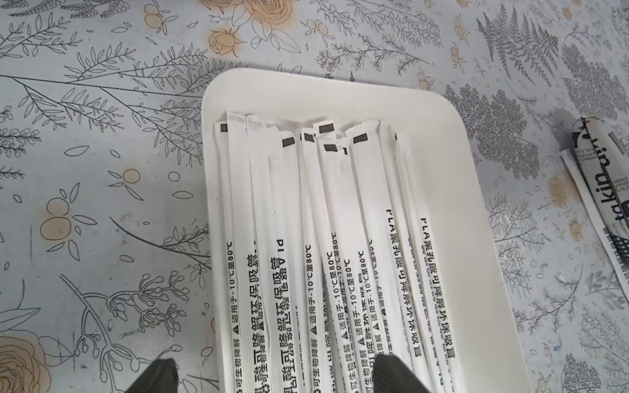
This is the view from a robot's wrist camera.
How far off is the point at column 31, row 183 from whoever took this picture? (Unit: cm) 13.5 centimeters
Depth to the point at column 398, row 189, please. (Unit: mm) 245 millimeters
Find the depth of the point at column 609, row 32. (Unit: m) 0.531 meters
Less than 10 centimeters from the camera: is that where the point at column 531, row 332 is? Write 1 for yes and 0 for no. 0
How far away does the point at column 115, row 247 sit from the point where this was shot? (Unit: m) 0.148 meters
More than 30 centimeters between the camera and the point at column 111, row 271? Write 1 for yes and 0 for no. 0
